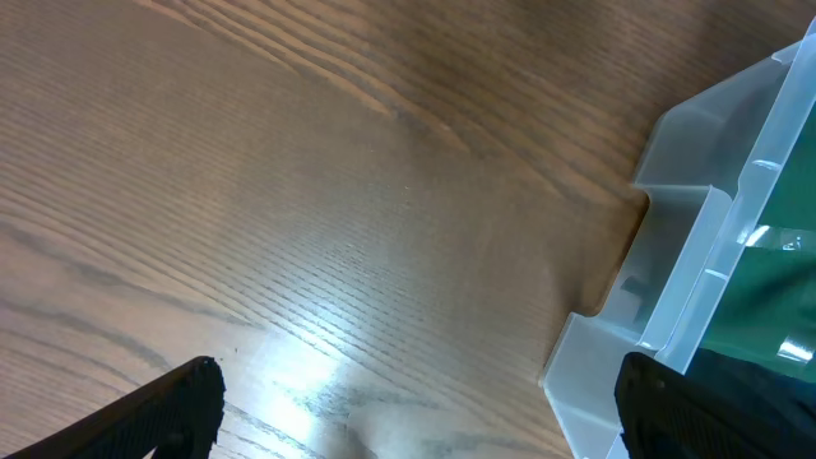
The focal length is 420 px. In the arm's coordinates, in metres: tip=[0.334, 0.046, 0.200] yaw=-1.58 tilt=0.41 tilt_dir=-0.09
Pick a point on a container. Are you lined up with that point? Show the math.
Container: pixel (723, 138)
Where the gripper would land: (397, 261)
Error right in the picture ~ 0.185 m
Error up in the picture ~ 0.081 m
Picture right, in the arm's axes = (cos(yaw), sin(yaw)) = (cos(-1.58), sin(-1.58)) = (-0.009, -1.000)
Picture up, in the arm's axes = (-sin(yaw), cos(yaw)) = (1.000, -0.009)
Move = error right * picture right + error up * picture up = 0.185 * (-0.009, -1.000) + 0.081 * (1.000, -0.009) = (0.079, -0.186) m
Target = tip + move = (0.334, 0.046) + (0.079, -0.186) = (0.413, -0.140) m
Distance to move = sqrt(0.079**2 + (-0.186)**2) = 0.202 m
Lined up (within 0.02 m)? 0.202 >= 0.02, so no
